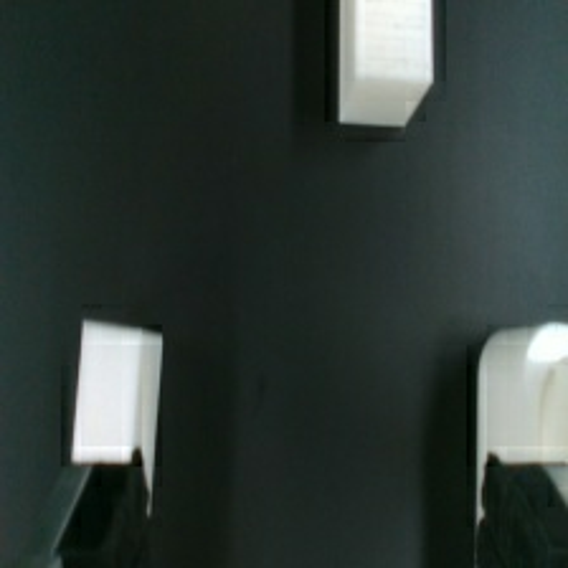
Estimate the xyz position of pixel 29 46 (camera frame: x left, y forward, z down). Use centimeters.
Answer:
(11.3, 17.5, -5.7)

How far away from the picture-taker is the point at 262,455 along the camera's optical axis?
0.558 ft

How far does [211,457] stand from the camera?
16.9cm

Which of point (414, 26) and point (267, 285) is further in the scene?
point (267, 285)

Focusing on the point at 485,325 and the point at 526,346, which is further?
the point at 485,325

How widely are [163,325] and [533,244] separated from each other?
16.8 centimetres

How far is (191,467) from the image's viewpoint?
16.8 cm

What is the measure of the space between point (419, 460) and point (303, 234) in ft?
0.246

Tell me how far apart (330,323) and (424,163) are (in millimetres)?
60

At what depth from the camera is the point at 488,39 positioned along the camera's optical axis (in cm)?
19.1

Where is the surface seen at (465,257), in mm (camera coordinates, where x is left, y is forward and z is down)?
(-80, 182, -6)

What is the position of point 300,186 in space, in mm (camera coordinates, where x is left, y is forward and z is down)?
(-6, 179, -23)

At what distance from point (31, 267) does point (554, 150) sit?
23.6 centimetres

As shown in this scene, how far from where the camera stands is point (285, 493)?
17.0cm

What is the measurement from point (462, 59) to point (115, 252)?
165 millimetres

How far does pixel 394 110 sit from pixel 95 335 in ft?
0.421

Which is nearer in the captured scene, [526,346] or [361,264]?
[526,346]

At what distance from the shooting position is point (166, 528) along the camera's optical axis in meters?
0.166

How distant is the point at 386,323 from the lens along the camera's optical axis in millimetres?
178

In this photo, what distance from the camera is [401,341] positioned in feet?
0.583

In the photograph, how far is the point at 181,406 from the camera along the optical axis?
0.169 meters
